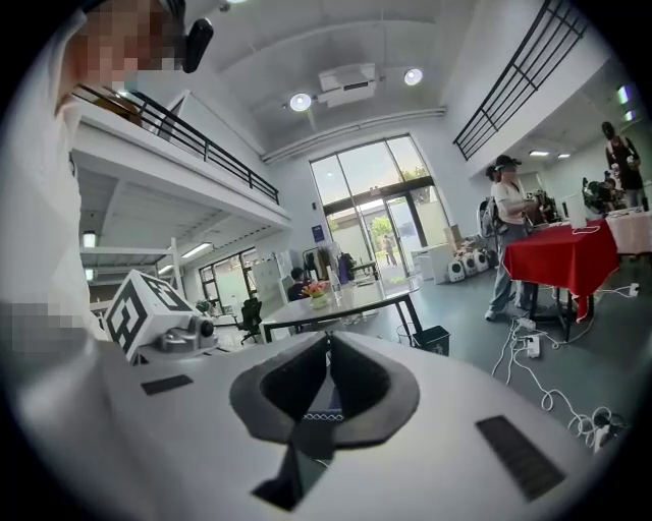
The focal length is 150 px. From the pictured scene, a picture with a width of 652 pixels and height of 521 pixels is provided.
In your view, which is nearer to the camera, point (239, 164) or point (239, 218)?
point (239, 164)

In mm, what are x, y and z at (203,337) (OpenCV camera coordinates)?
(-134, 88, 126)

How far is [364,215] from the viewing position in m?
4.461

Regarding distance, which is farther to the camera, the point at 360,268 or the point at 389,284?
the point at 360,268

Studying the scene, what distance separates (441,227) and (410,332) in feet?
12.686

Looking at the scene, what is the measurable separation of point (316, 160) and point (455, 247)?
4.940 meters

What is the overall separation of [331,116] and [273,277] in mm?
5403

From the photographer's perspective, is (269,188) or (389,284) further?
(269,188)

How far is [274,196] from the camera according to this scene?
4.506 metres

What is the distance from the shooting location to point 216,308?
5137 mm

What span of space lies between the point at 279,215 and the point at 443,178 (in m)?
4.913

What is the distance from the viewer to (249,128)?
3.350 m

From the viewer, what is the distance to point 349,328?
2252 mm

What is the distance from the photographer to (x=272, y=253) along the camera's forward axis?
4.302 metres

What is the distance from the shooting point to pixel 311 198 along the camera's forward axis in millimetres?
4495

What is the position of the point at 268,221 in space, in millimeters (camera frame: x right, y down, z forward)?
(-1448, -830, 3559)

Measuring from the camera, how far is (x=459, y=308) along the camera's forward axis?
160.2cm
